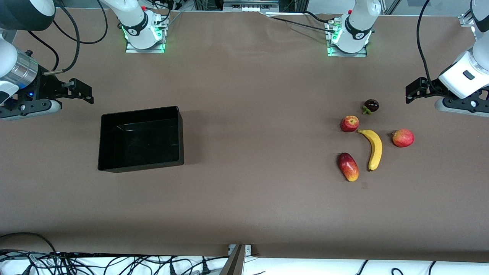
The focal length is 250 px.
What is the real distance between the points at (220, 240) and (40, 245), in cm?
69.9
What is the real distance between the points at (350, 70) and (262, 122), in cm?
51.5
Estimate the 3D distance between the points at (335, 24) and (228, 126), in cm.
76.5
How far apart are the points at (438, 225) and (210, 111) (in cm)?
105.7
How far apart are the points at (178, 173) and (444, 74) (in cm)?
92.9
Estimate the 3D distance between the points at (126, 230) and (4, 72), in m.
0.706
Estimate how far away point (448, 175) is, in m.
1.055
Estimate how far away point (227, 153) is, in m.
1.090
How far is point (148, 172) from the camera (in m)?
1.063
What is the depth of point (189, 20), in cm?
132.1
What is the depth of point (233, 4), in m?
2.204
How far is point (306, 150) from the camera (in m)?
1.090
